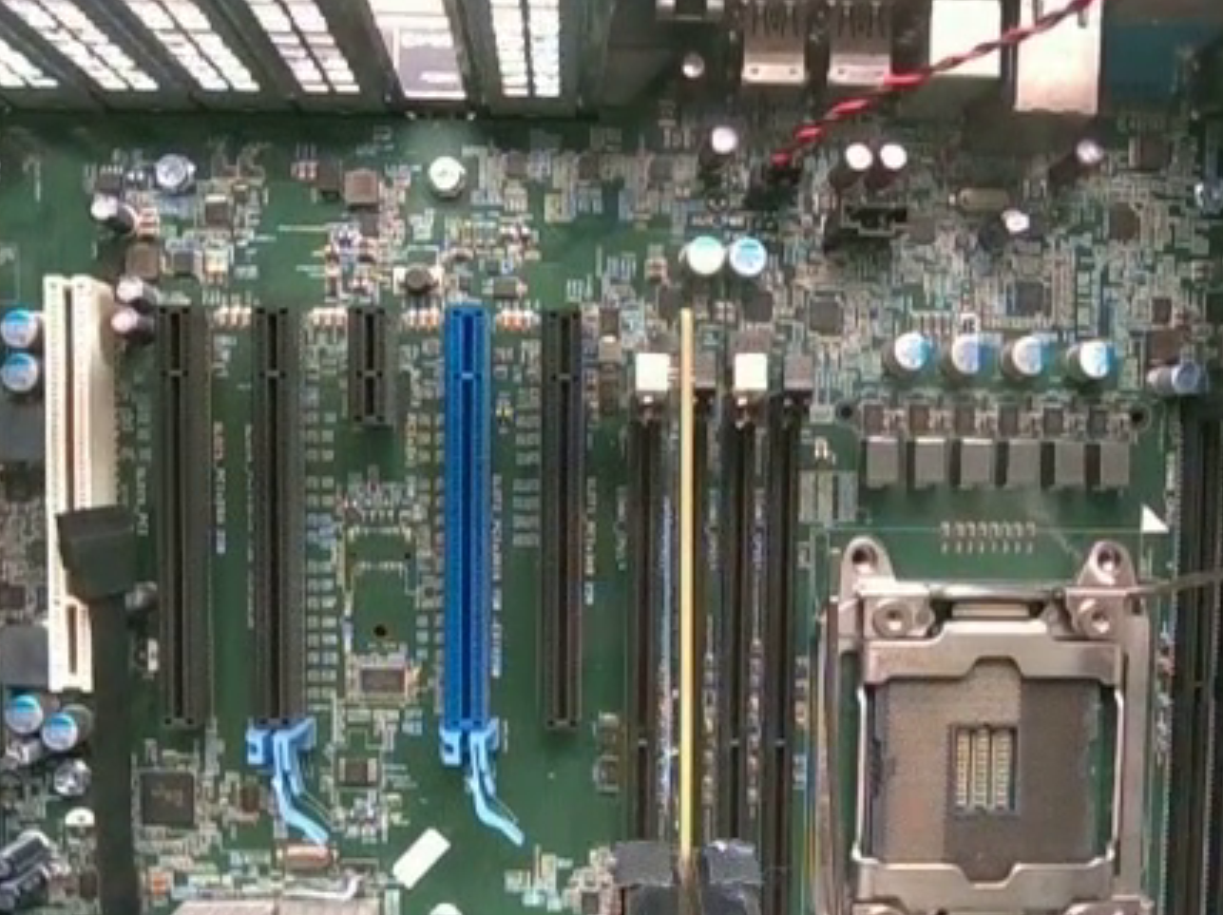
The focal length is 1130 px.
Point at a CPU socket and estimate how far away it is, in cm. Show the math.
Pixel: (999, 716)
Edges: (822, 761), (1147, 761)
Apparent size = 1147 − 822 = 325 px
Real size ≈ 7.6 cm
Distance from the camera = focal length × real size ÷ apparent size = 1130 × 7.6 ÷ 325 = 26.4 cm
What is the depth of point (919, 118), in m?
0.246
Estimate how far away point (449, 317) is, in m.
0.236
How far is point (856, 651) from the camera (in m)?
0.251
